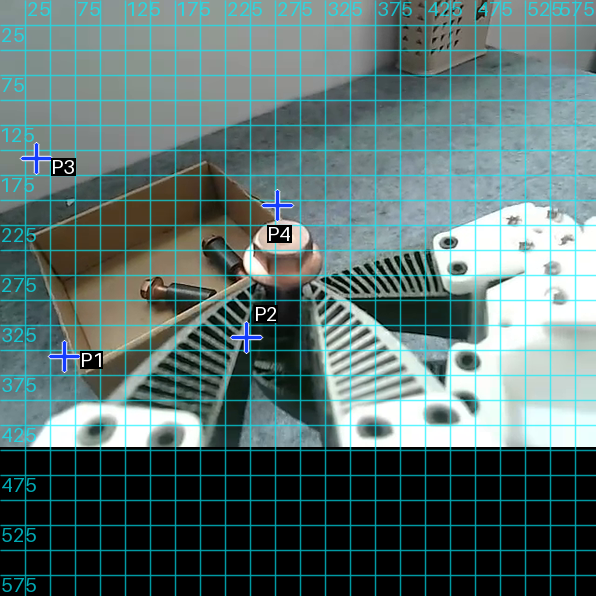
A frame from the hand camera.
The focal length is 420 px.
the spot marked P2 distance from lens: 4.2 inches.
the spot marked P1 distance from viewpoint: 11.5 inches.
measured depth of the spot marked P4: 16.0 inches.
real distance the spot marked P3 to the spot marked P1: 9.2 inches.
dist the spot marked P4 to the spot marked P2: 11.9 inches.
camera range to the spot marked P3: 16.9 inches.
